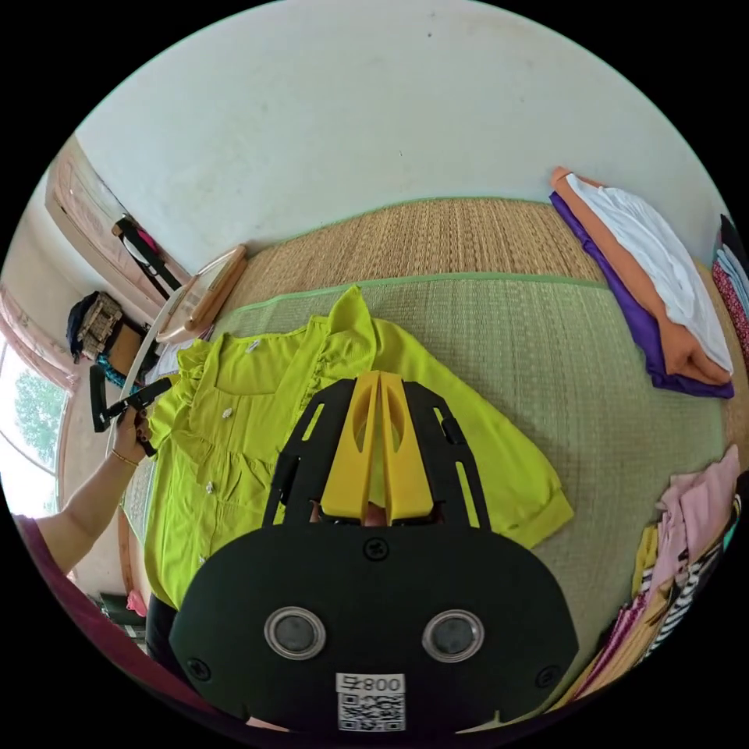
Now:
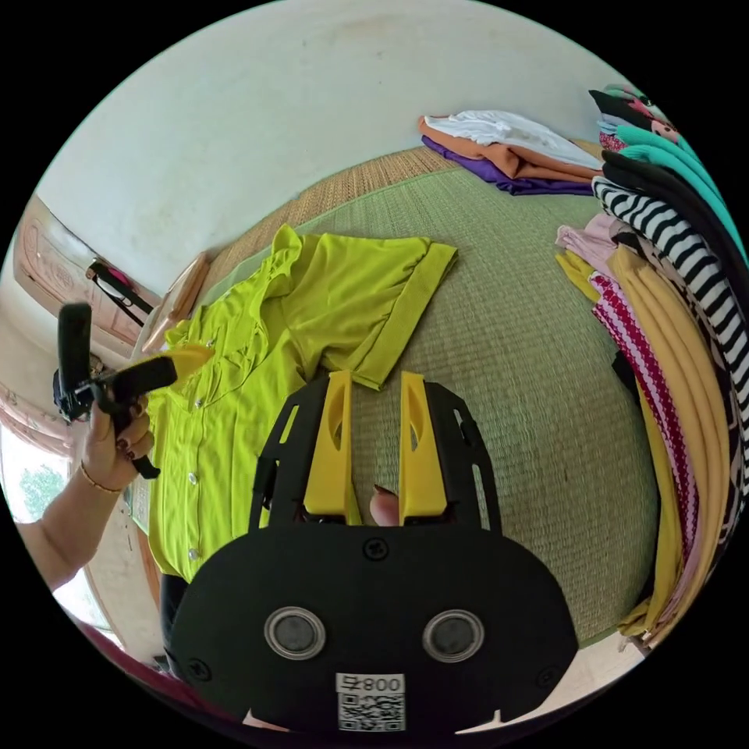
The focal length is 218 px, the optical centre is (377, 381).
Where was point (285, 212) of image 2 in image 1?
[353, 234]
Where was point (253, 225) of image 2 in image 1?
[309, 232]
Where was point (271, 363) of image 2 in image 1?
hidden
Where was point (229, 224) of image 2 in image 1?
[280, 221]
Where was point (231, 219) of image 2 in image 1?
[283, 216]
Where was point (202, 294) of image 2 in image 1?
[230, 305]
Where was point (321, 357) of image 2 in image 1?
hidden
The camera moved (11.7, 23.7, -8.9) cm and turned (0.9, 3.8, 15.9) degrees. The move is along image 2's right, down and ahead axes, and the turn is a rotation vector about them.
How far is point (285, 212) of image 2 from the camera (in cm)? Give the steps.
Match in image 1: (353, 234)
Lens distortion: too large to triangulate
Estimated depth ~ 56.4 cm
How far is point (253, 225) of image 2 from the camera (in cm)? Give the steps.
Match in image 1: (309, 232)
Lens distortion: too large to triangulate
Estimated depth ~ 66.3 cm
